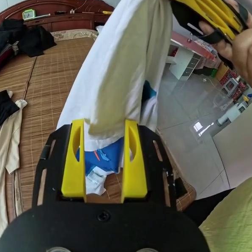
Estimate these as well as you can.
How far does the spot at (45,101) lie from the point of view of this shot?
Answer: 67.6 centimetres
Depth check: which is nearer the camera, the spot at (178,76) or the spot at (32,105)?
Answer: the spot at (32,105)
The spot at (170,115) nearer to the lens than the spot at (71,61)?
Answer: no
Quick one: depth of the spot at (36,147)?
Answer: 50.3 centimetres
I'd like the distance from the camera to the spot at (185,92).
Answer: 234.2 centimetres
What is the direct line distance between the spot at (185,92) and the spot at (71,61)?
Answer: 225.6 centimetres
